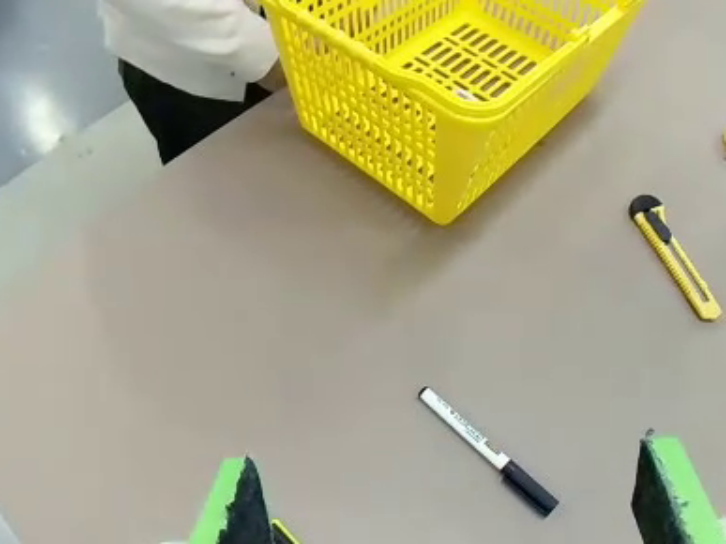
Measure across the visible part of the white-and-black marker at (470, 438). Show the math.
Physical size ≈ 13.6 cm
Edges: (419, 392), (551, 509)
Size in the image = √((551 − 419)² + (509 − 392)²) = 176 px
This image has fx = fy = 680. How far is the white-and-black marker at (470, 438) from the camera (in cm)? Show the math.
Depth = focal length × physical size / size in the image = 680 × 13.6 / 176 = 52.5 cm
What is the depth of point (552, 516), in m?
0.480
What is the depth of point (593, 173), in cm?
67.5
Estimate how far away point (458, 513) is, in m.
0.476
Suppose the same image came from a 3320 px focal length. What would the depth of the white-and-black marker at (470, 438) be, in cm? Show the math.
Depth = focal length × physical size / size in the image = 3320 × 13.6 / 176 = 256.5 cm
